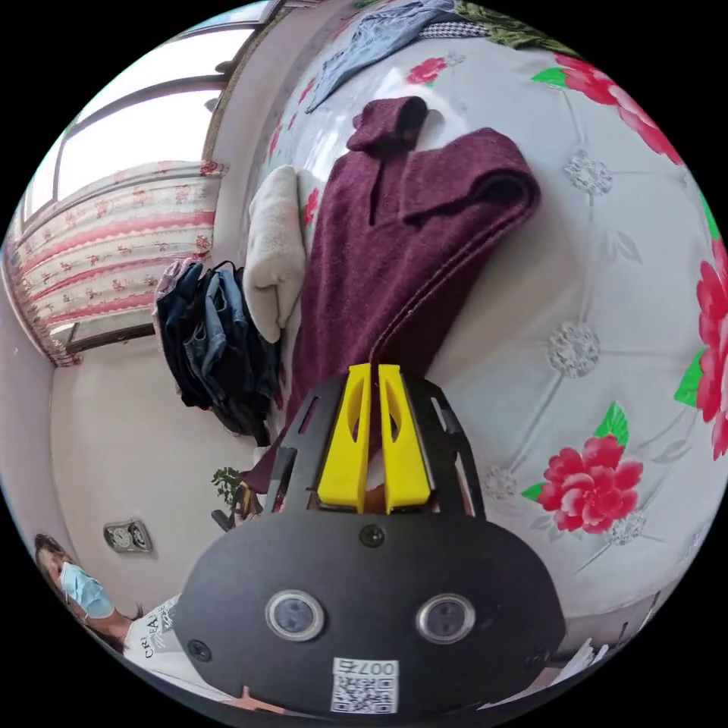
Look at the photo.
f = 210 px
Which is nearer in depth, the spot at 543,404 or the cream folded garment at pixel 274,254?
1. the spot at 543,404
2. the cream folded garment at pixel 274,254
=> 1
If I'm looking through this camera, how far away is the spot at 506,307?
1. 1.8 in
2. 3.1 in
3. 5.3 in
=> 3
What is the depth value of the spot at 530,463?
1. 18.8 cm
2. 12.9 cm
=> 2
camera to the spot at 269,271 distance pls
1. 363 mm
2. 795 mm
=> 1
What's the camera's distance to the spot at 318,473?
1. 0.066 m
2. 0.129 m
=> 1
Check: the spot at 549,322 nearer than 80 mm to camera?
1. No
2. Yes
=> 1
